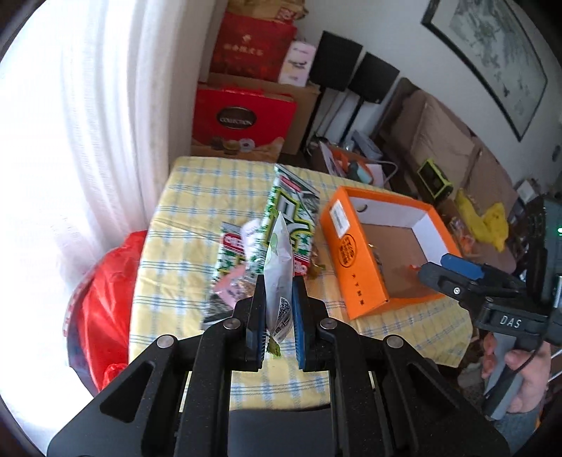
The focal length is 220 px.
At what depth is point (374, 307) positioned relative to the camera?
20.5 cm

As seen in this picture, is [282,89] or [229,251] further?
[282,89]

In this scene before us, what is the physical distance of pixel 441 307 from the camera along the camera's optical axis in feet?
0.956

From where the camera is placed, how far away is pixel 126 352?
9.38 inches

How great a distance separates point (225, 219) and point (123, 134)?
197 millimetres

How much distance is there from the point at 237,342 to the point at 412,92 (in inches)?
50.49

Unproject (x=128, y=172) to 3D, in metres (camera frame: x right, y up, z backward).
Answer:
(-0.240, 0.088, -0.277)

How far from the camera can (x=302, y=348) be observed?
6.8 cm

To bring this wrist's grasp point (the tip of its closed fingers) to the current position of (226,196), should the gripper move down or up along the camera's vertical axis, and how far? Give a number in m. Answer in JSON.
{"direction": "up", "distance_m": 0.081}

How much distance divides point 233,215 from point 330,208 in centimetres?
13.9

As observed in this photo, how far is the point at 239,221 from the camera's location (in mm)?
294

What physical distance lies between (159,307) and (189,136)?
398mm

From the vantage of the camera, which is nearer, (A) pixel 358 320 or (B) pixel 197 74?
(A) pixel 358 320

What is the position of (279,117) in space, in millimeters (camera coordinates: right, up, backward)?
(-1, 308, -558)

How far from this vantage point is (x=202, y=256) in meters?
0.246

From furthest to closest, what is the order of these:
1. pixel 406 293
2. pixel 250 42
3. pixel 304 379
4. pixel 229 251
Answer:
1. pixel 250 42
2. pixel 406 293
3. pixel 229 251
4. pixel 304 379

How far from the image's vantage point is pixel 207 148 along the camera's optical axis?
0.597 meters

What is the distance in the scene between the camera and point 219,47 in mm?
435

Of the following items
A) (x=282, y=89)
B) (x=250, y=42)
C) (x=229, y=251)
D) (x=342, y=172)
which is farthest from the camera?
(x=342, y=172)

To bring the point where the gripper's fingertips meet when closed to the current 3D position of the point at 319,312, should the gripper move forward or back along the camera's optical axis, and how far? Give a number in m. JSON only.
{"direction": "back", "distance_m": 0.045}

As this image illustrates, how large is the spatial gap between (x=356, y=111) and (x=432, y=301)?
906 millimetres

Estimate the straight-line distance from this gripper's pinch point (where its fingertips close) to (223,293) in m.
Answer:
0.096

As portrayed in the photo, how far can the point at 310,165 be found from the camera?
31.39 inches

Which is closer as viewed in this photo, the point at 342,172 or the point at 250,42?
the point at 250,42

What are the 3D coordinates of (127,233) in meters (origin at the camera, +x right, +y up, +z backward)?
(-0.313, -0.013, -0.368)

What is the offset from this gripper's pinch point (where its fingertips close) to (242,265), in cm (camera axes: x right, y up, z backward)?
(-3.9, -0.6, -10.0)

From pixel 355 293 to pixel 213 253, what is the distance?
6.94 inches
